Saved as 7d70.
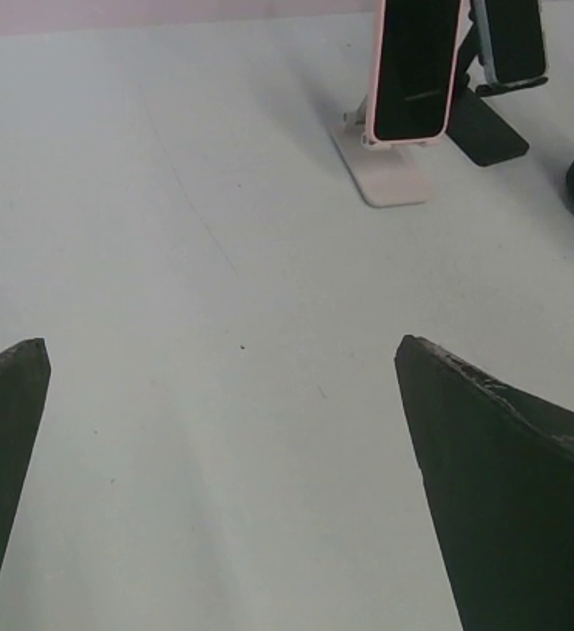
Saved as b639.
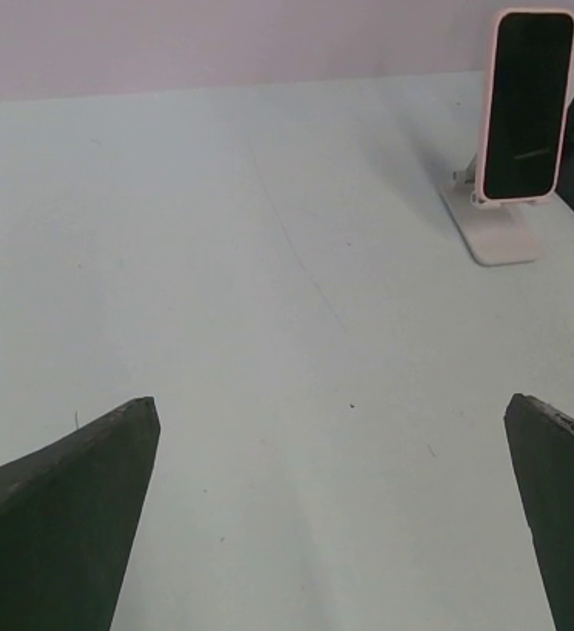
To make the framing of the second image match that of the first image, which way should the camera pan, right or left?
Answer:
right
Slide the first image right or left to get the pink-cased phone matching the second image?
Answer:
right
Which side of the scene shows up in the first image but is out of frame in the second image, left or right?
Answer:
right
